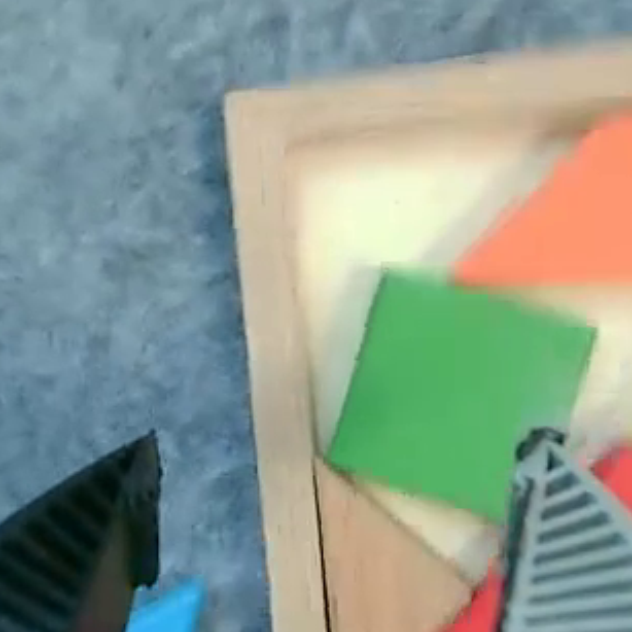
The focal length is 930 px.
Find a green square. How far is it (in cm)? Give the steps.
Position in the image: (464, 369)
Opposite edges: (425, 495), (492, 294)
Size in pixels = √((492 − 425)² + (495 − 294)²) = 212 px
True size ≈ 3.5 cm
Distance = focal length × true size ÷ size in pixels = 930 × 3.5 ÷ 212 = 15.4 cm
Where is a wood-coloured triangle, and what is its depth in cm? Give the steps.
Position in the image: (394, 595)
Opposite edges: (327, 593), (467, 581)
Size in pixels = √((467 − 327)² + (593 − 581)²) = 141 px
True size ≈ 2.4 cm
Distance = focal length × true size ÷ size in pixels = 930 × 2.4 ÷ 141 = 15.8 cm
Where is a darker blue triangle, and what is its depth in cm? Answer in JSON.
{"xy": [161, 626], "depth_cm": 16.8}
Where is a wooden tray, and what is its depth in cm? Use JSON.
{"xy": [359, 171], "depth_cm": 16.2}
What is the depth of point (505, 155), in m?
0.16
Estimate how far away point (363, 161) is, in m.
0.16
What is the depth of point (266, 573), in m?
0.17
